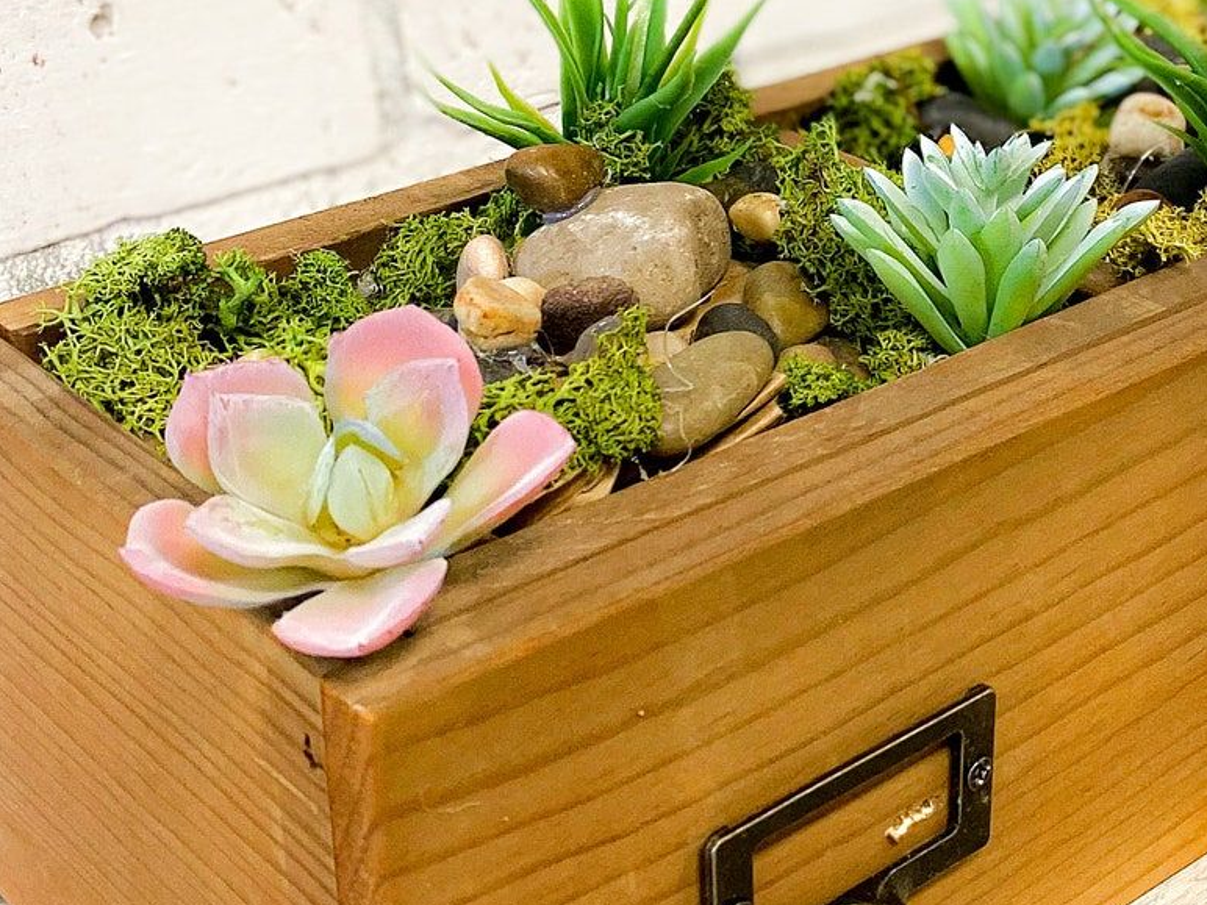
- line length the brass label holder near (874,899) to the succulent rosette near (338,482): 11.6 cm
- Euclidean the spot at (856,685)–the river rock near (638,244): 9.8 cm
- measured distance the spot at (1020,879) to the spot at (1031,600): 5.6 cm
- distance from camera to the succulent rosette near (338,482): 54.7 cm
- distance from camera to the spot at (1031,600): 60.9 cm
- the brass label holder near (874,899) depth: 59.9 cm
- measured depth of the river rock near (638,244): 64.2 cm
